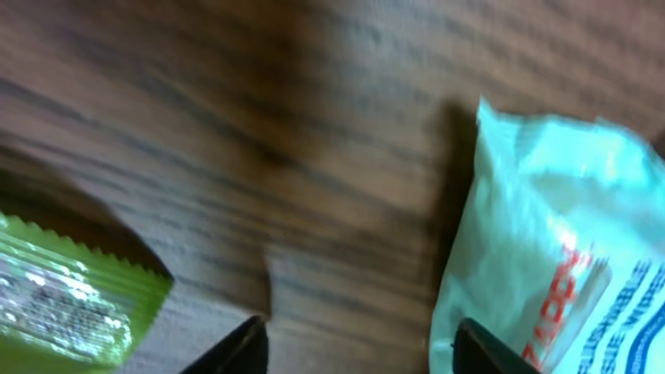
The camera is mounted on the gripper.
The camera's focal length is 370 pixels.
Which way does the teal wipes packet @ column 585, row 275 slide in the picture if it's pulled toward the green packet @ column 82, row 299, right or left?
Left.
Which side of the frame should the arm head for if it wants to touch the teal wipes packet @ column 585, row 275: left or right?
Right.
